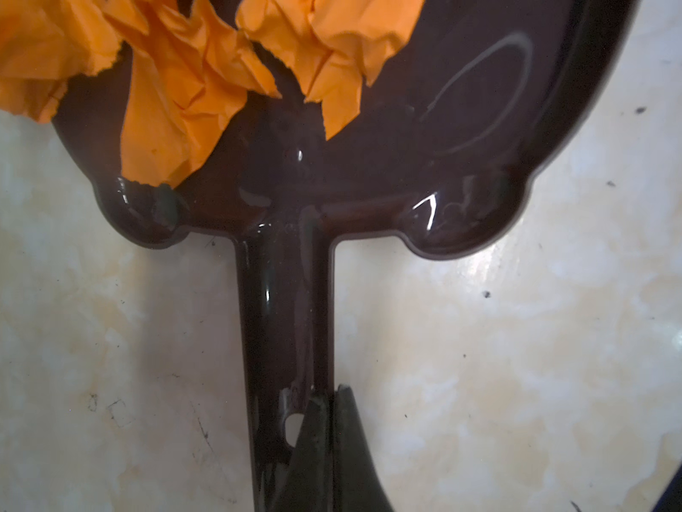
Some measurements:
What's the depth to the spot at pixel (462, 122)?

Approx. 92 millimeters

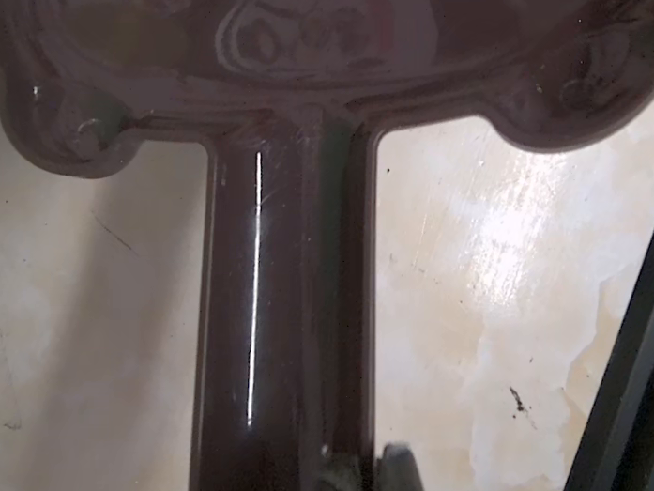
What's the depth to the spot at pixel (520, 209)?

Approx. 192 millimeters

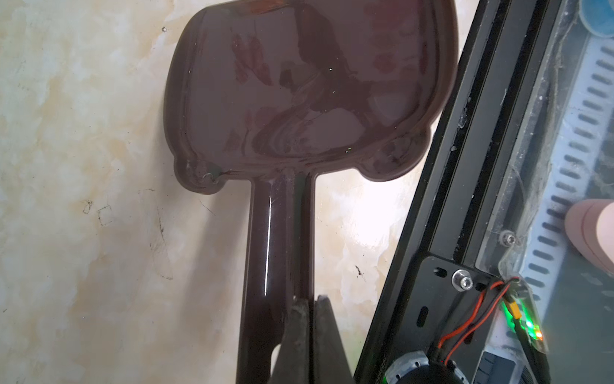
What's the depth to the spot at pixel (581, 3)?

Approx. 188 millimeters

